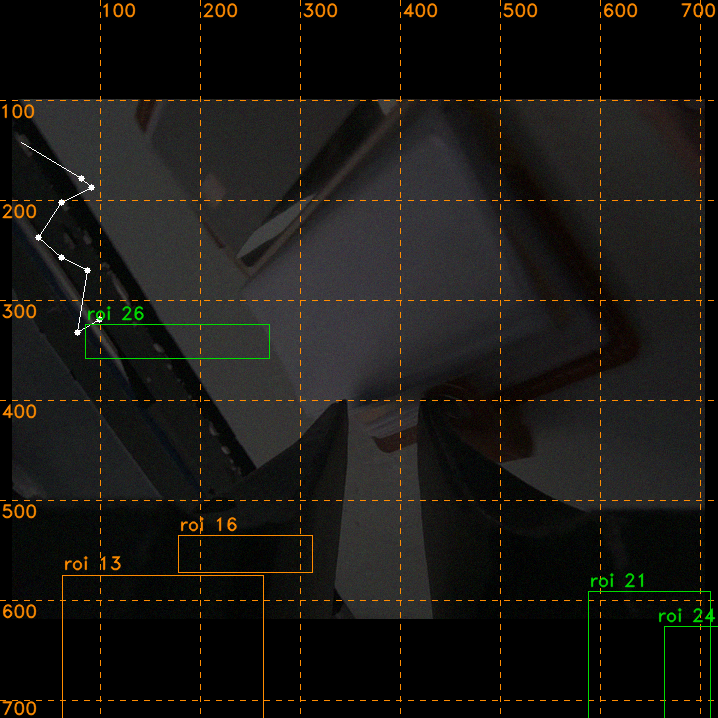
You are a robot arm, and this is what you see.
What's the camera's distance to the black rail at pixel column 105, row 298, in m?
0.259
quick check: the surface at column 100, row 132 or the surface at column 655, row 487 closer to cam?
surface at column 655, row 487
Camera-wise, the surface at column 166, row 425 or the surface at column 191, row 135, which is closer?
surface at column 191, row 135
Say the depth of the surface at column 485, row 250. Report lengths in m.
0.107
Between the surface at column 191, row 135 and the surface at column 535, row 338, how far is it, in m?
0.124
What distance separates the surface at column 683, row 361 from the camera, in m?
0.112
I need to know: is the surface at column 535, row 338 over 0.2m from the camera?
No
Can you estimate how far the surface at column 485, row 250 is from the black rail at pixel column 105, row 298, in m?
0.225
